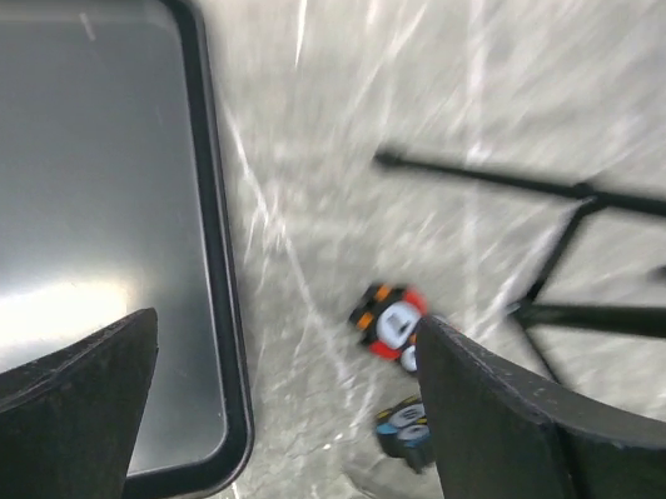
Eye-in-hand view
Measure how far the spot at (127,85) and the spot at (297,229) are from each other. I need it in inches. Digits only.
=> 6.0
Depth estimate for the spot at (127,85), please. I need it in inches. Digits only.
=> 12.8
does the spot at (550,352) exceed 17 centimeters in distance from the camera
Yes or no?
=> Yes.
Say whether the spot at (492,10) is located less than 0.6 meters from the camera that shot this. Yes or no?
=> Yes.
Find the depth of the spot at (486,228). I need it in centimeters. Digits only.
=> 40.1
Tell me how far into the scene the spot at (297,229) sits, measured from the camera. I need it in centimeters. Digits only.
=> 35.4
